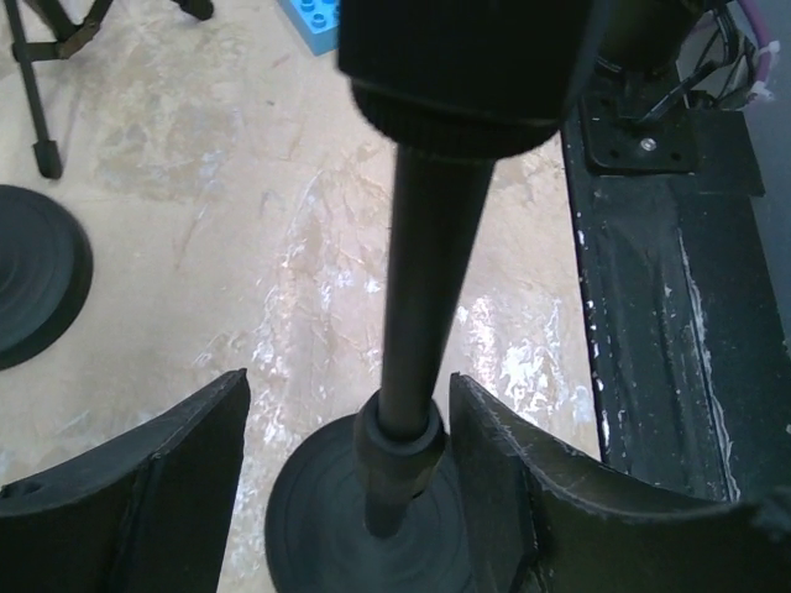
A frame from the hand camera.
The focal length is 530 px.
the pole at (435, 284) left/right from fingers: 1.7 cm right.
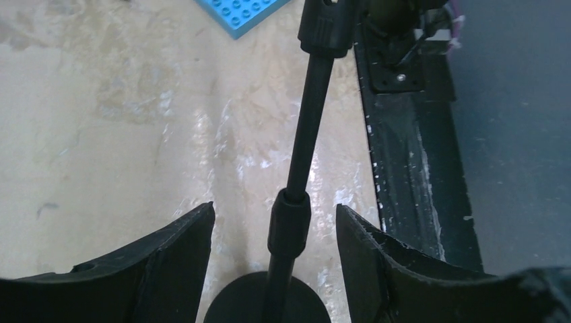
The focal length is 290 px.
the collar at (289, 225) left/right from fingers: 0.8 cm right.
